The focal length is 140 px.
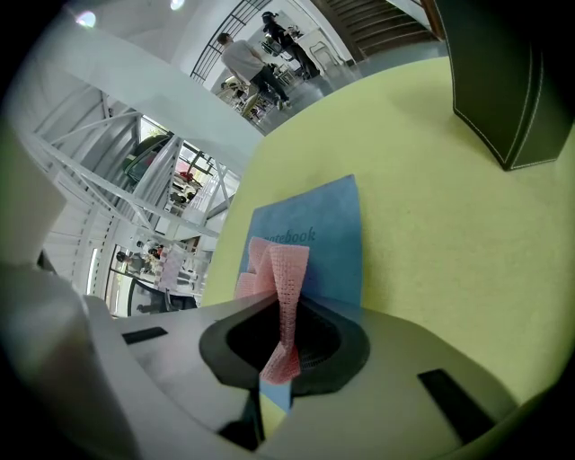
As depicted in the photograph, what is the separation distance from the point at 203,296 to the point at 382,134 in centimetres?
39.1

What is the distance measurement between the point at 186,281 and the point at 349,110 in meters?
2.952

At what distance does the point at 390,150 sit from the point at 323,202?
0.274 feet

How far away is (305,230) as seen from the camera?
0.123m

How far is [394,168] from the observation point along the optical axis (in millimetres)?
95

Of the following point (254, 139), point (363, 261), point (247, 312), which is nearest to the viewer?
point (247, 312)

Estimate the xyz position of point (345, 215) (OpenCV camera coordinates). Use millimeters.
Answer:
(43, -9, 101)

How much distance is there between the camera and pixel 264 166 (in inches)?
10.47

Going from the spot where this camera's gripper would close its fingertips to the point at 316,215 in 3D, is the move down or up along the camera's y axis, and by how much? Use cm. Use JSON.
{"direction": "up", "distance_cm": 6.3}

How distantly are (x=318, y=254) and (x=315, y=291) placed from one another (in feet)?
0.093

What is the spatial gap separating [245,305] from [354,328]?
0.062m

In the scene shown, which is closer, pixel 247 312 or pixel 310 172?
pixel 247 312

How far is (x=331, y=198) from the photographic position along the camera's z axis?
11.5 cm

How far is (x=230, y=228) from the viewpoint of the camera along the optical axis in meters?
0.262

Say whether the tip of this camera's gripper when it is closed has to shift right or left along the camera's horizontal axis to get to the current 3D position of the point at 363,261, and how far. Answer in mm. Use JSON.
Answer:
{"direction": "right", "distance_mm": 60}

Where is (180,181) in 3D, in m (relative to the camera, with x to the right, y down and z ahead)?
(-4.034, -1.660, 4.132)

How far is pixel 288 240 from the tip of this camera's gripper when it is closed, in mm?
48

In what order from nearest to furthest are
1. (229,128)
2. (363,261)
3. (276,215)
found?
1. (363,261)
2. (276,215)
3. (229,128)

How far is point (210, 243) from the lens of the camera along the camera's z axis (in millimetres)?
1807

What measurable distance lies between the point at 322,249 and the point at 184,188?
5883 millimetres

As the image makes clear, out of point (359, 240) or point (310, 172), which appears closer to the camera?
point (359, 240)

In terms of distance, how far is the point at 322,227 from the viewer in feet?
0.365

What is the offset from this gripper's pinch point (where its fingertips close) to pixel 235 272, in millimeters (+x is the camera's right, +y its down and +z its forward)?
(-74, 16, 86)

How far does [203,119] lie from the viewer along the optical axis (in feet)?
1.812

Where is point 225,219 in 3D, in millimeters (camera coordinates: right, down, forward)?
(-145, -16, 297)

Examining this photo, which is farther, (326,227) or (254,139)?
(254,139)

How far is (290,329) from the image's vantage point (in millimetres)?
87
